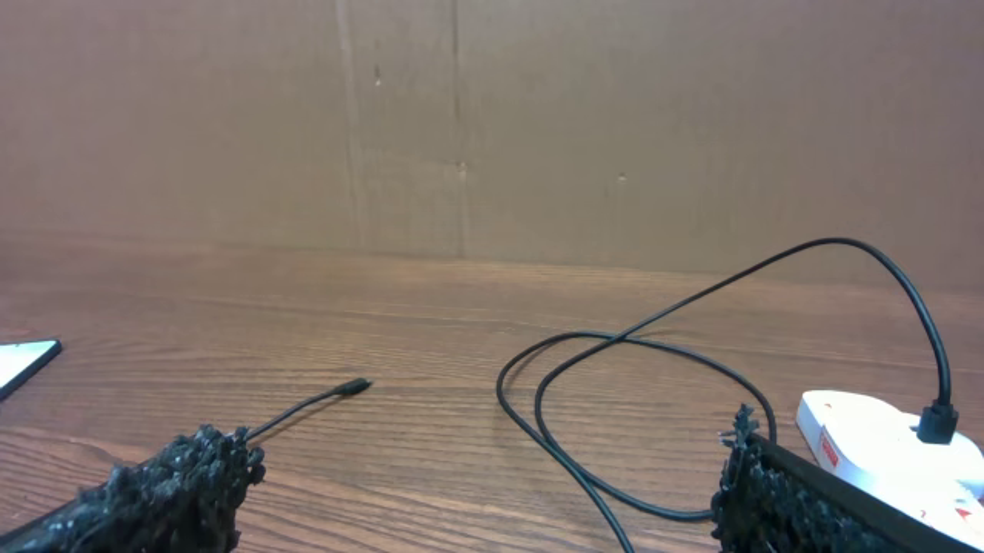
- Which way is the connector @ (x=938, y=421), left or right of the gripper jaws? Reply in plain English.
- The connector @ (x=938, y=421) lies to the gripper's right.
- How far to go forward till I'm level with the connector @ (x=938, y=421)? Reply in plain English.
- Along the tool axis, the connector @ (x=938, y=421) sits beyond the tool tip by 135 mm.
